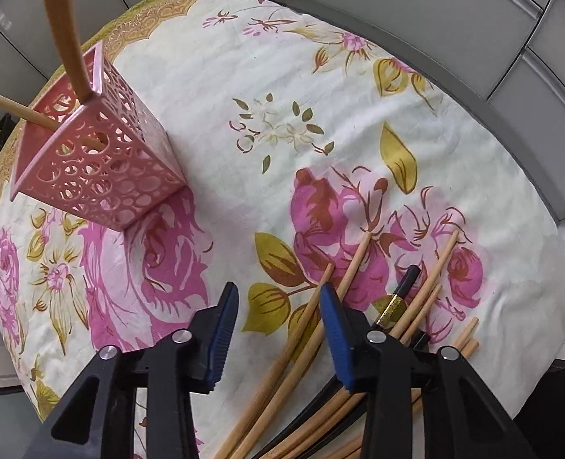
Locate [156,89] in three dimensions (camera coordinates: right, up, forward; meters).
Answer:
(-0.124, 0.138, 0.198)

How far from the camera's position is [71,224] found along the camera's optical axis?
0.574 feet

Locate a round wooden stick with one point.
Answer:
(3, 101)

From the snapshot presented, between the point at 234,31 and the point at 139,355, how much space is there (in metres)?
0.292

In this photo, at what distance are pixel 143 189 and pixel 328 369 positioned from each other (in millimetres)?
161

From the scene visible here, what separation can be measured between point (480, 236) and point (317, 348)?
0.433 ft

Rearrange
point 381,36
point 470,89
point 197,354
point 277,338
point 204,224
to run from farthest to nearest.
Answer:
point 381,36
point 470,89
point 204,224
point 277,338
point 197,354

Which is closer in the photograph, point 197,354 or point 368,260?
point 197,354

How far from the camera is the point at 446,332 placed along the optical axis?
0.408 feet

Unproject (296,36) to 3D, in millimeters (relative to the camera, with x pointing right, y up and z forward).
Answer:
(15, 190, 193)

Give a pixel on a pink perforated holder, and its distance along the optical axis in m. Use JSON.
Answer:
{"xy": [117, 165], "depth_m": 0.112}

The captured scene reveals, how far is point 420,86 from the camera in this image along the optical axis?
16.4 centimetres

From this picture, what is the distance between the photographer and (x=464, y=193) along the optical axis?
0.141m

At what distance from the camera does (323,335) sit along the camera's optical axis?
0.134 m

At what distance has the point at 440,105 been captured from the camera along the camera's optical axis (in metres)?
0.158

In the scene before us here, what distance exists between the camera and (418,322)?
0.126m

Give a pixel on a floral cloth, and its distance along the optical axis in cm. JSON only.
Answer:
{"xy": [239, 83], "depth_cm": 18.5}

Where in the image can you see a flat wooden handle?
(64, 30)

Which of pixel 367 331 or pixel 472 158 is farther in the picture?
pixel 472 158

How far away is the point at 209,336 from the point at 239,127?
5.79 inches

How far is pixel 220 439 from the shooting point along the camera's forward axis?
0.404 ft
